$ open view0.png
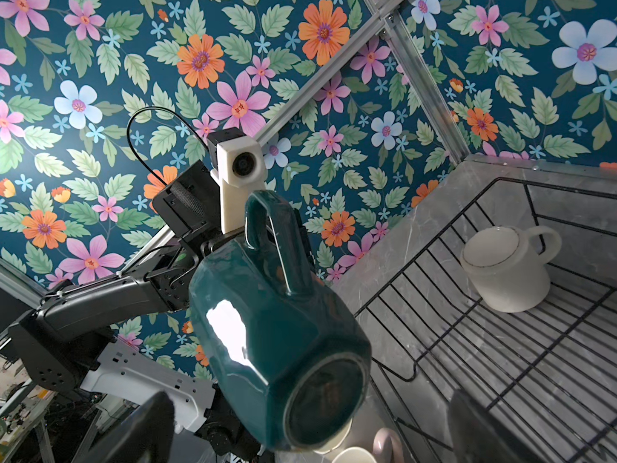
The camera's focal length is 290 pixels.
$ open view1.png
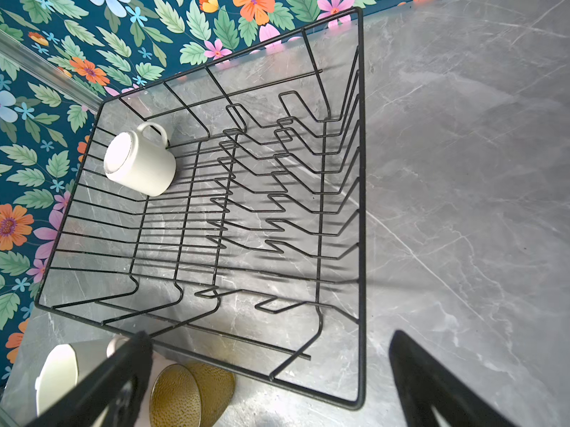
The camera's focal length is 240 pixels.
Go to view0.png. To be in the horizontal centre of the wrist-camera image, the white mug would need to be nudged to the left.
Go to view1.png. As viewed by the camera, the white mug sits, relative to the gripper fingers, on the left.
